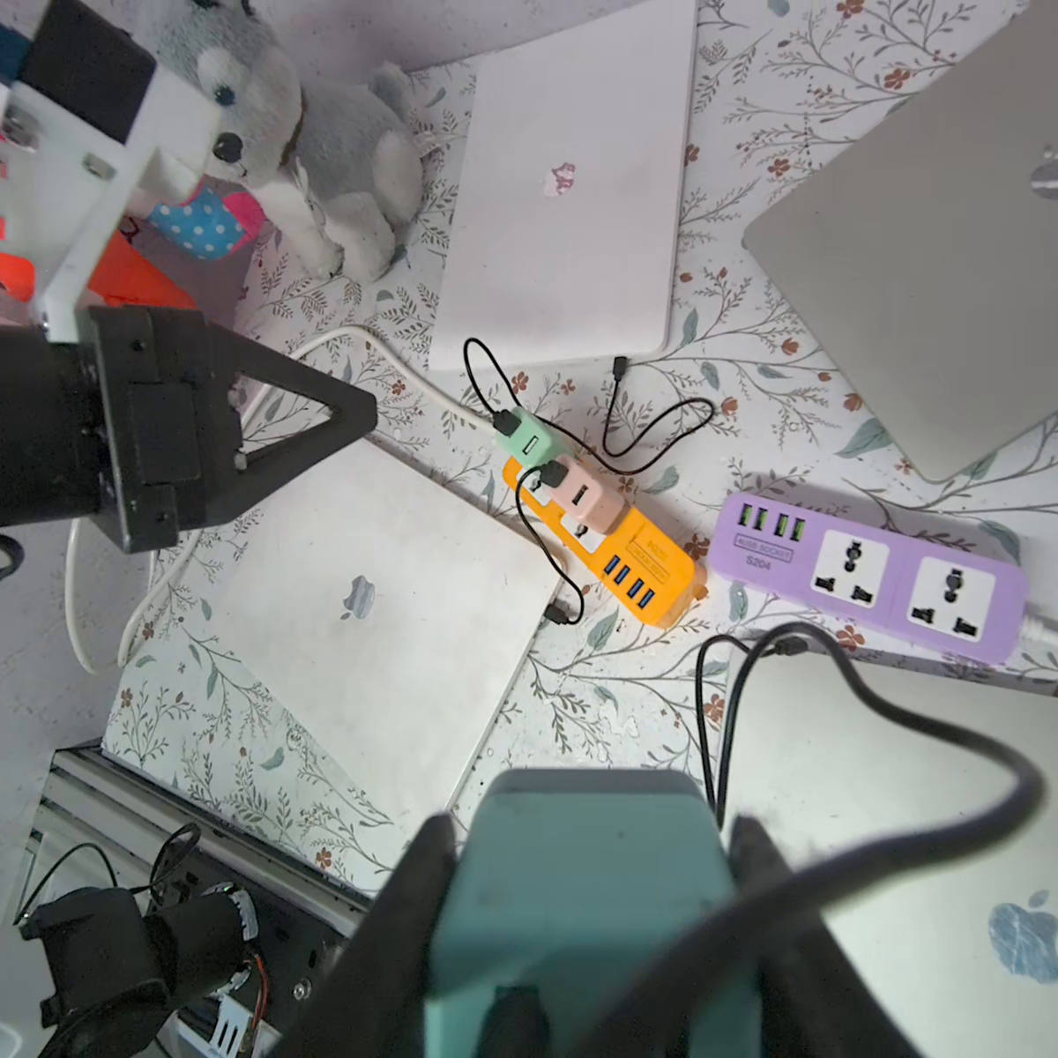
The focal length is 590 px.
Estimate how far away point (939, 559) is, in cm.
31.3
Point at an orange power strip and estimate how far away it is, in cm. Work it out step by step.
Pixel: (637, 563)
Opposite edges: (589, 568), (640, 512)
Size in the image = √((640 − 589)² + (568 − 512)²) = 76 px
Physical size ≈ 4.8 cm
Depth = focal length × physical size ÷ size in the image = 590 × 4.8 ÷ 76 = 37.3 cm
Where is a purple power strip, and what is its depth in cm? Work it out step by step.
Pixel: (902, 585)
Opposite edges: (855, 623), (881, 530)
Size in the image = √((881 − 855)² + (623 − 530)²) = 97 px
Physical size ≈ 5.0 cm
Depth = focal length × physical size ÷ size in the image = 590 × 5.0 ÷ 97 = 30.4 cm
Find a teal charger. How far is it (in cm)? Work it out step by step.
Pixel: (591, 865)
Opposite edges: (441, 913), (705, 913)
Size in the image = 705 − 441 = 264 px
Physical size ≈ 3.3 cm
Depth = focal length × physical size ÷ size in the image = 590 × 3.3 ÷ 264 = 7.4 cm
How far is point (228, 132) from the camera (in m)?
0.431
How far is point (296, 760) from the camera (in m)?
0.491
